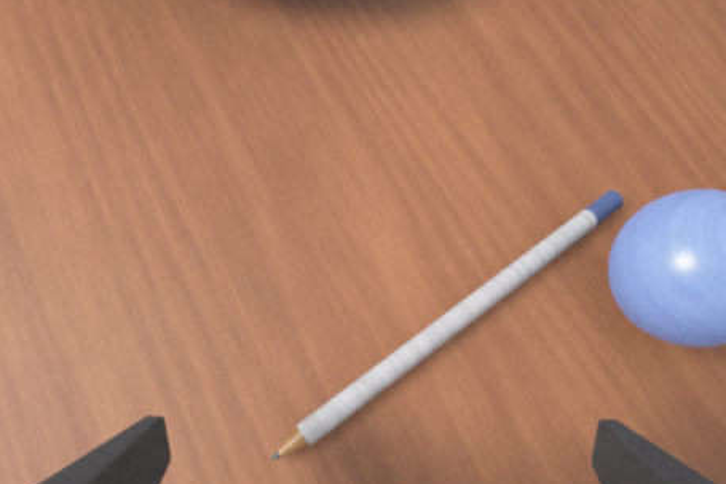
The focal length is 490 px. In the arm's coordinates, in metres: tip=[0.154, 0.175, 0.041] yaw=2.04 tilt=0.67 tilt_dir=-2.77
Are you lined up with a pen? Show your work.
Pen: at (447, 326)
Where the gripper would land if it went straight down: (369, 441)
Offset right in the picture: about 0.023 m
Offset up in the picture: about 0.035 m
Picture right, in the arm's axes = (cos(yaw), sin(yaw)) = (cos(2.04), sin(2.04)) = (-0.452, 0.892)
Picture up, in the arm's axes = (-sin(yaw), cos(yaw)) = (-0.892, -0.452)
Move = offset right * picture right + offset up * picture up = 0.023 * (-0.452, 0.892) + 0.035 * (-0.892, -0.452) = (-0.042, 0.005) m
New position = tip + move = (0.154, 0.175) + (-0.042, 0.005) = (0.112, 0.180) m
Length of the move = sqrt((-0.042)^2 + 0.005^2) = 0.042 m
Lined up (within 0.02 m)? 0.042 >= 0.02, so no
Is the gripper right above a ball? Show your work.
Ball: at (701, 267)
Where the gripper would land if it went straight down: (369, 441)
Offset right in the picture: about 0.084 m
Offset up in the picture: about 0.045 m
Picture right, in the arm's axes = (cos(yaw), sin(yaw)) = (cos(2.04), sin(2.04)) = (-0.452, 0.892)
Picture up, in the arm's axes = (-sin(yaw), cos(yaw)) = (-0.892, -0.452)
Move = offset right * picture right + offset up * picture up = 0.084 * (-0.452, 0.892) + 0.045 * (-0.892, -0.452) = (-0.078, 0.055) m
New position = tip + move = (0.154, 0.175) + (-0.078, 0.055) = (0.076, 0.230) m
Length of the move = sqrt((-0.078)^2 + 0.055^2) = 0.095 m
Lined up (within 0.02 m)? 0.095 >= 0.02, so no
